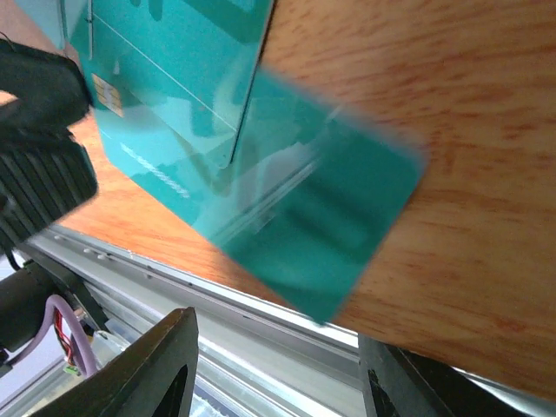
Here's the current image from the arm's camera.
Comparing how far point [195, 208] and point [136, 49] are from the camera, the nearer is point [136, 49].
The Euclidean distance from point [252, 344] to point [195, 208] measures 7.1 cm.
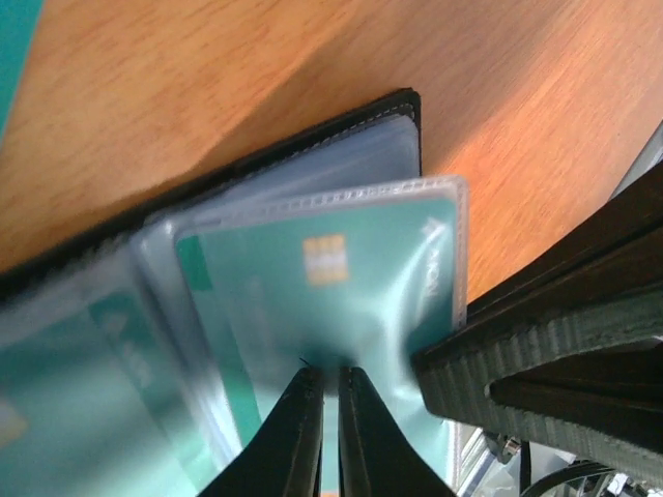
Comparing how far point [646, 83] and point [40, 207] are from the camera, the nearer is point [40, 207].
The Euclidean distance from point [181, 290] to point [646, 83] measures 31.1 cm.
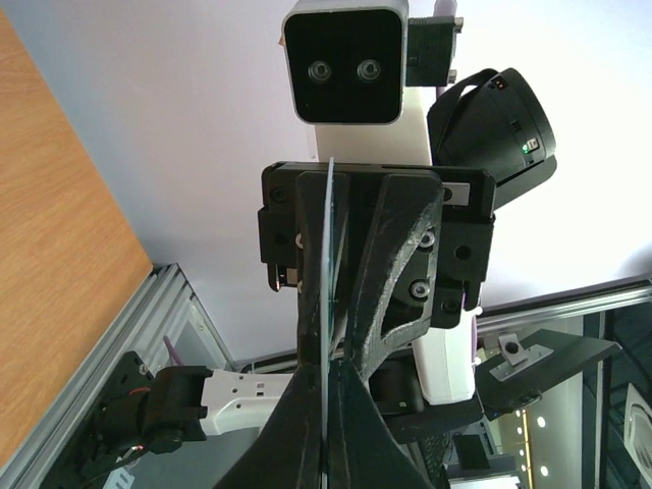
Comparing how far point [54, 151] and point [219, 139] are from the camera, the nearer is point [54, 151].
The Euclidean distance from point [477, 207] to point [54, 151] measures 56.9 cm.
